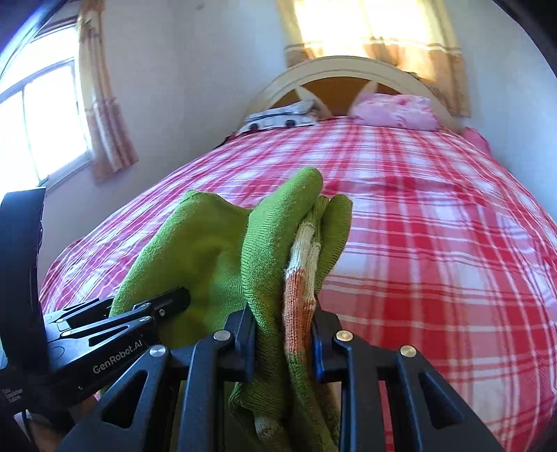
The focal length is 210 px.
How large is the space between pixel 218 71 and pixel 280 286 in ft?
7.451

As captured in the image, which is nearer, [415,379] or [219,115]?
[415,379]

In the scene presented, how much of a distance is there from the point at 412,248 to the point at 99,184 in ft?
5.615

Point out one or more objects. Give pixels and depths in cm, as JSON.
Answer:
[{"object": "checked bedspread", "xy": [434, 243], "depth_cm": 23.7}, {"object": "pillows", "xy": [393, 111], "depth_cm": 99.0}]

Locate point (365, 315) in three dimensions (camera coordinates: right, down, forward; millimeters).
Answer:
(80, 72, 183)

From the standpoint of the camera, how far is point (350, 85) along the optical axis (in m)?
1.300

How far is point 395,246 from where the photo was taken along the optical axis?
25.1 centimetres

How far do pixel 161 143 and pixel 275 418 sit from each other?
6.451 ft

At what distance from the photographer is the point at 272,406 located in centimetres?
7.9

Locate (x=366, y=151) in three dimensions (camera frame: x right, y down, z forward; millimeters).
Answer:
(281, -290, 621)

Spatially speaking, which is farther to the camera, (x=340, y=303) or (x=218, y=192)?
(x=218, y=192)

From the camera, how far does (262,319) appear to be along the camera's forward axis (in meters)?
0.092

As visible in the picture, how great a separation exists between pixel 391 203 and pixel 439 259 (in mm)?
151

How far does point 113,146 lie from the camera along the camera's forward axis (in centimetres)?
103.5

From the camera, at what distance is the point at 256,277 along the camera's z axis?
0.102 metres

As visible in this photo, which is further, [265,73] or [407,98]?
[265,73]

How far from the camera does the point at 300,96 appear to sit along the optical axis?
4.951ft

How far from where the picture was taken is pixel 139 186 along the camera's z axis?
1.388 metres
